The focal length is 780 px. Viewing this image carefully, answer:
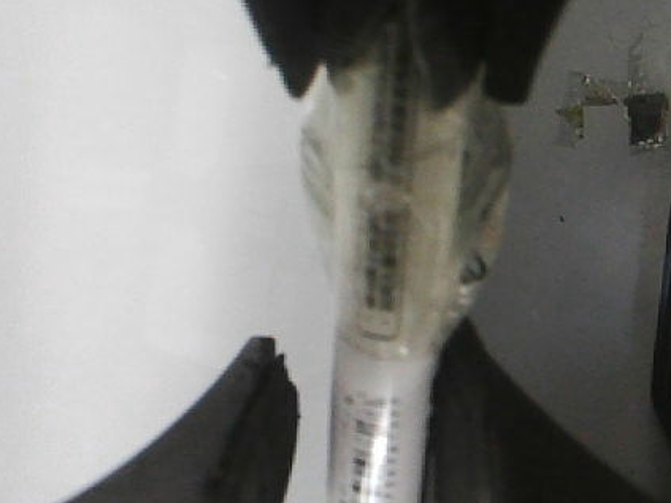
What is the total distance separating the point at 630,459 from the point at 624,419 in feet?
0.161

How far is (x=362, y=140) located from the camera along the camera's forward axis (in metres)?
0.085

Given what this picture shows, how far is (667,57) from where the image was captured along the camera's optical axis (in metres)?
0.991

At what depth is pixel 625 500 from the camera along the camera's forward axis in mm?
80

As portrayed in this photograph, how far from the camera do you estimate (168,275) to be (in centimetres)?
32.0

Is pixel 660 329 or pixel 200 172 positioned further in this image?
pixel 660 329

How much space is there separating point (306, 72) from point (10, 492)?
0.829 feet

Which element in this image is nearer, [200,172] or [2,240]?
[2,240]

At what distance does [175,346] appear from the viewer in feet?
1.069

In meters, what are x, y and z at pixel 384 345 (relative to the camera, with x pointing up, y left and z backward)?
(-0.011, -0.006, -0.096)

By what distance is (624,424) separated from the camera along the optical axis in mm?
993

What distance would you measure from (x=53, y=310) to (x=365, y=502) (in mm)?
215

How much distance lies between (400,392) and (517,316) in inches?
38.29

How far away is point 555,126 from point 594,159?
0.067 meters

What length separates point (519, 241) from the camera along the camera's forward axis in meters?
1.042

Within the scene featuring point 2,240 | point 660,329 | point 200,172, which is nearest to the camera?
point 2,240

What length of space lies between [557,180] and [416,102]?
0.993 meters

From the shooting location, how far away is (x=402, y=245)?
3.54 inches

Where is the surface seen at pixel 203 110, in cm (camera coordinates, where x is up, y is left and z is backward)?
(5.8, 5.4, -32.1)

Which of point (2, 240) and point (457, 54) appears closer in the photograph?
point (457, 54)

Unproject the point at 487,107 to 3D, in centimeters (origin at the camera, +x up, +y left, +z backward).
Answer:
(1.6, -1.7, -8.7)

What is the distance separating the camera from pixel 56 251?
0.290 m

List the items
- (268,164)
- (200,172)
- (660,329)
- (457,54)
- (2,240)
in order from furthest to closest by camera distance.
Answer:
(660,329)
(268,164)
(200,172)
(2,240)
(457,54)
